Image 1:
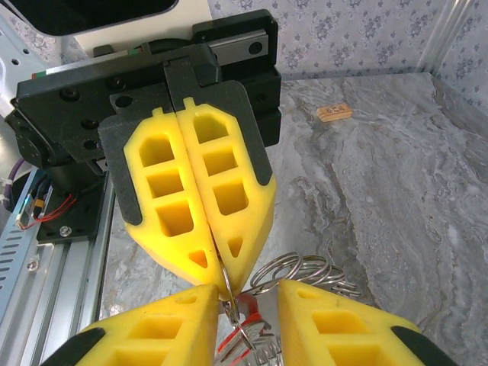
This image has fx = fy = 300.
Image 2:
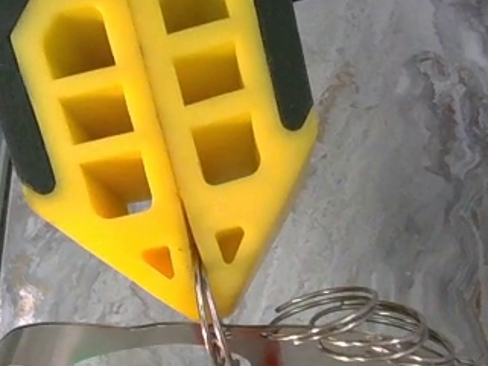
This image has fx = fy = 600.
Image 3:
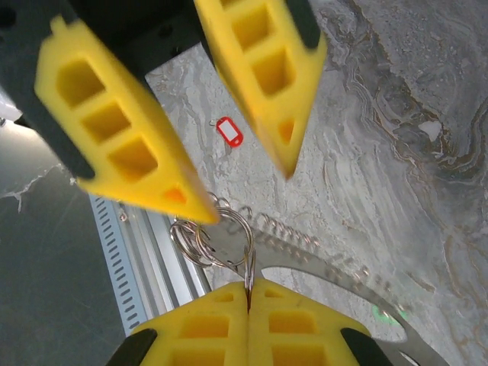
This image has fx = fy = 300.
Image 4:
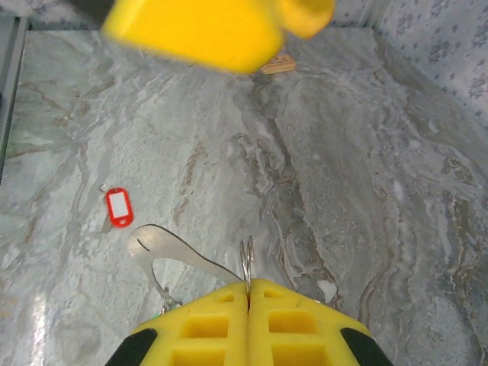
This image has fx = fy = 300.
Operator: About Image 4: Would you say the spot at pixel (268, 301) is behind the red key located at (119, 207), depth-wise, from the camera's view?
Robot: No.
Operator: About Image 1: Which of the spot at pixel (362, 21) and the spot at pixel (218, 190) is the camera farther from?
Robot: The spot at pixel (362, 21).
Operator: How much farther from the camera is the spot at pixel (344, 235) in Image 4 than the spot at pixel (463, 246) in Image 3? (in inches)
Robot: 3 inches.
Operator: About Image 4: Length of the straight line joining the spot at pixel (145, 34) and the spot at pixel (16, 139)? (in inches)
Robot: 15 inches.
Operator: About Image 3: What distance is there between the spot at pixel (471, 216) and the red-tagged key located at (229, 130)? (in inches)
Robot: 11 inches.
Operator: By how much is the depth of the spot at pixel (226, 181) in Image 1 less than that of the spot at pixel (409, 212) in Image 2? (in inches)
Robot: 10 inches.
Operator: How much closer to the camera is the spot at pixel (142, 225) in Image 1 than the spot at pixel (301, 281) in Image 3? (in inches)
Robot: 9 inches.
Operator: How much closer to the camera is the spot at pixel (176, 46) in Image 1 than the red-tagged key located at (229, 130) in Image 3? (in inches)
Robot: 10 inches.
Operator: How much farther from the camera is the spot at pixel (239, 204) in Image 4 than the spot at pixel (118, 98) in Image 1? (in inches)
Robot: 9 inches.
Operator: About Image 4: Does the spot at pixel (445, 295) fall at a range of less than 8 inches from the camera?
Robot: No.
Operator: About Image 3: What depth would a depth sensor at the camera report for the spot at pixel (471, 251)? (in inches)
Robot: 10 inches.
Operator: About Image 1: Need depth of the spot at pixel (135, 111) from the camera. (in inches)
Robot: 4 inches.
